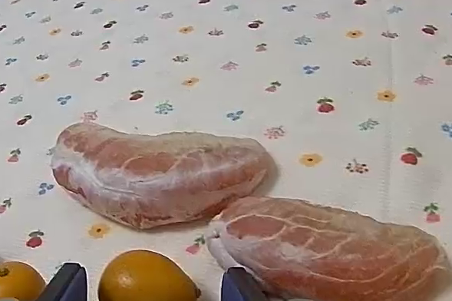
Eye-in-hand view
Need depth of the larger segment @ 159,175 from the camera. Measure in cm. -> About 19.0 centimeters.
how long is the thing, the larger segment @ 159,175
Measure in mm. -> About 80 millimeters.
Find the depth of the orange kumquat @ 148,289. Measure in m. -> About 0.157 meters.
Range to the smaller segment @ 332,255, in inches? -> About 5.7 inches.
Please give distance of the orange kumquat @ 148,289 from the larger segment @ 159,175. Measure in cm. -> About 4.5 centimeters.
